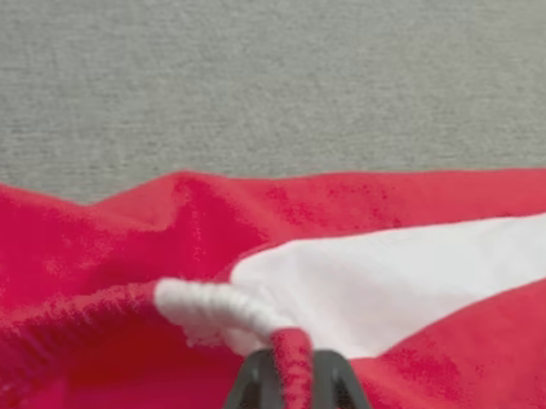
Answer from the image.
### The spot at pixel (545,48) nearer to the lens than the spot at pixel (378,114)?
no

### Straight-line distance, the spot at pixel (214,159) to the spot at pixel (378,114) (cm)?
approx. 7.0 cm

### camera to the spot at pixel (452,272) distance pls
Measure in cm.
approx. 15.1 cm

